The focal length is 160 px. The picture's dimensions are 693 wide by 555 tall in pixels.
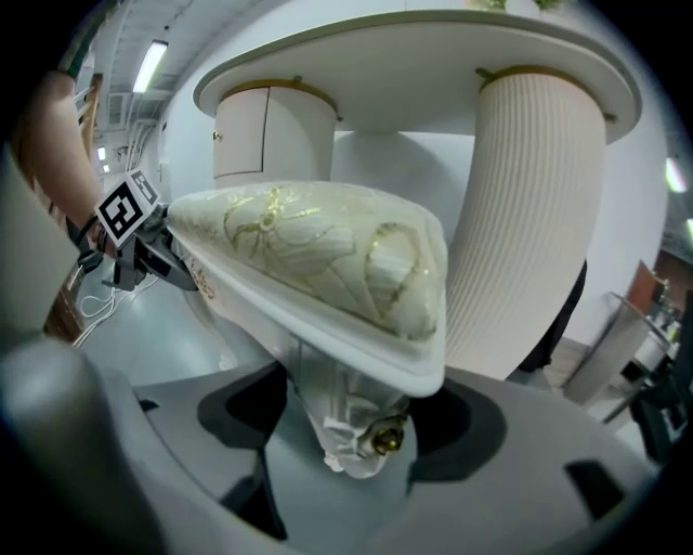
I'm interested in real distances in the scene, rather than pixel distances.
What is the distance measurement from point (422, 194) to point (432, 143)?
21.9cm

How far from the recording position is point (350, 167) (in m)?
0.663

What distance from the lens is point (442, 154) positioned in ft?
1.661

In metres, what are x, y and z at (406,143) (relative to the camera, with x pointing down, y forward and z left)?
(-0.557, 0.539, -0.242)

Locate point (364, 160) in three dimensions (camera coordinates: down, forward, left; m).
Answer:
(-0.522, 0.630, -0.073)

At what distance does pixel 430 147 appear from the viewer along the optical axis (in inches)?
20.19

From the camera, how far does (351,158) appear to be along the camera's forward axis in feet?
2.117

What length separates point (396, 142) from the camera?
1.805ft

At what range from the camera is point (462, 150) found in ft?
1.529

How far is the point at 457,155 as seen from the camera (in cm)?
48.4

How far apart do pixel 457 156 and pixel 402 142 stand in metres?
0.232

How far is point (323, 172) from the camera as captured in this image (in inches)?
17.82

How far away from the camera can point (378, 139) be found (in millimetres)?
568

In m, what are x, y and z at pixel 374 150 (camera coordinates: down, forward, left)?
(-0.557, 0.596, -0.114)

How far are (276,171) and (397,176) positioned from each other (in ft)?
1.634
